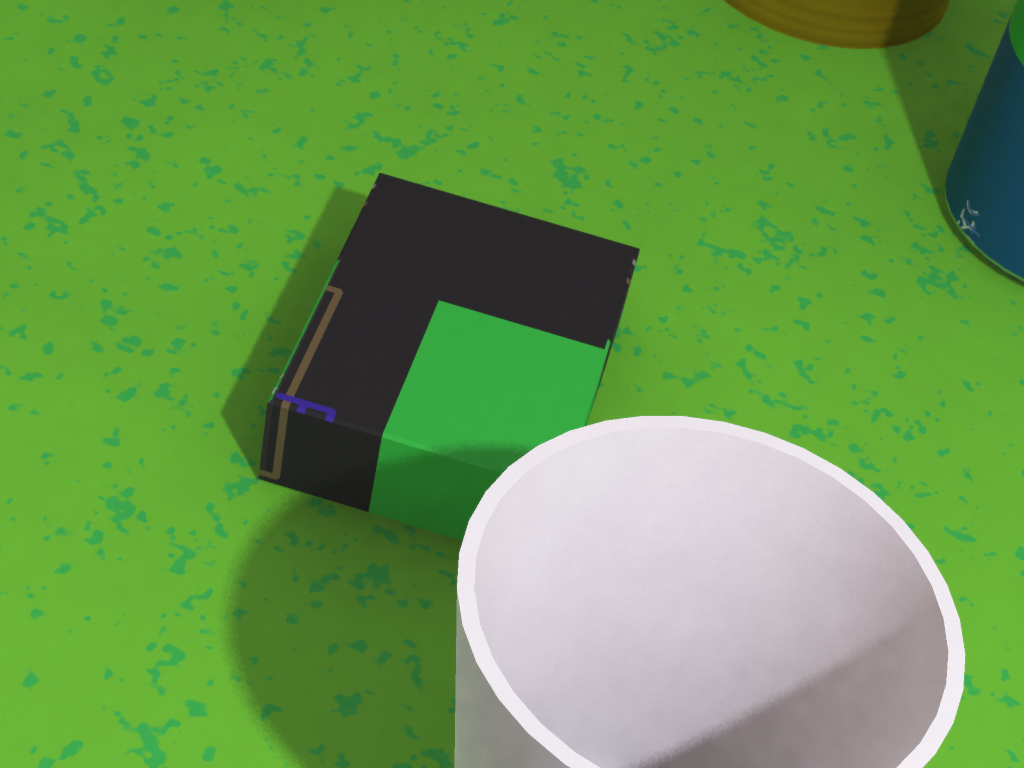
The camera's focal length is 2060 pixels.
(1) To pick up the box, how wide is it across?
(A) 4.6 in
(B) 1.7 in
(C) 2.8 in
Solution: C
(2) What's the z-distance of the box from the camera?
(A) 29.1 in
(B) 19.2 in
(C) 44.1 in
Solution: B
